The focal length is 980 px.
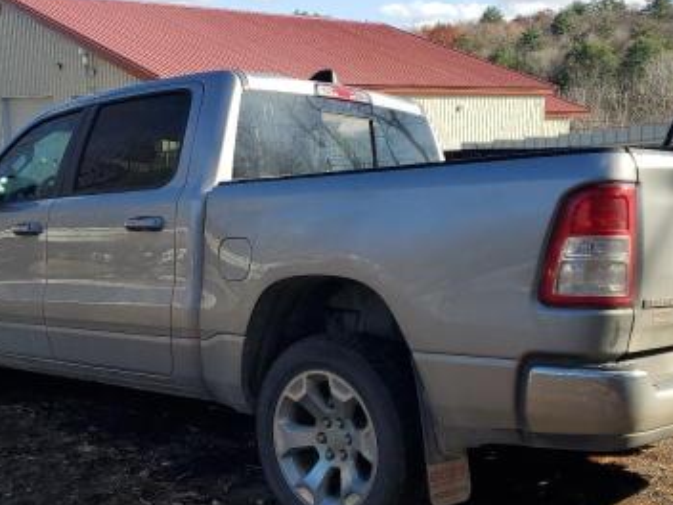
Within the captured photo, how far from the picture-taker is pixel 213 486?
454 centimetres

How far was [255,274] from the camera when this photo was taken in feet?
13.1

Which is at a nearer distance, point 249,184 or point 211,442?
point 249,184

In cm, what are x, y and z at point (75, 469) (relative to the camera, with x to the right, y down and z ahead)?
(-130, 108, 486)

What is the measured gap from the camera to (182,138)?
4577 millimetres

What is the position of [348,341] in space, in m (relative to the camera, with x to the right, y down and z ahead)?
(0.05, 0.34, 3.75)

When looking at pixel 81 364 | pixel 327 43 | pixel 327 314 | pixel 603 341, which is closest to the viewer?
pixel 603 341

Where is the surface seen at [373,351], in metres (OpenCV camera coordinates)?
(0.14, 0.37, 3.69)

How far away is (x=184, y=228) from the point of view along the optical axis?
4328 mm

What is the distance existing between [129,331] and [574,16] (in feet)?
262

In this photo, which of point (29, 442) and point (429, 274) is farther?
point (29, 442)

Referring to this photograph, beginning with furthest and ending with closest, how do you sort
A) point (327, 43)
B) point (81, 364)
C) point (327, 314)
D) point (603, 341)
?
point (327, 43) → point (81, 364) → point (327, 314) → point (603, 341)

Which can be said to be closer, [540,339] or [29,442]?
[540,339]

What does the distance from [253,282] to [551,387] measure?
140 centimetres

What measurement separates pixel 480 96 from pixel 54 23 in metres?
13.5

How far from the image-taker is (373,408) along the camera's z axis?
3566 mm

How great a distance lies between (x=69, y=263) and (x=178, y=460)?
114 centimetres

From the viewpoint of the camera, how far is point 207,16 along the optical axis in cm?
3166

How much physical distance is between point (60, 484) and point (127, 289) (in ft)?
3.25

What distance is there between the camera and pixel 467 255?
3.28 metres

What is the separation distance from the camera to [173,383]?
449cm

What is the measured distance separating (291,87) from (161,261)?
1.08m

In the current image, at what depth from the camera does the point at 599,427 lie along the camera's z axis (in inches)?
121
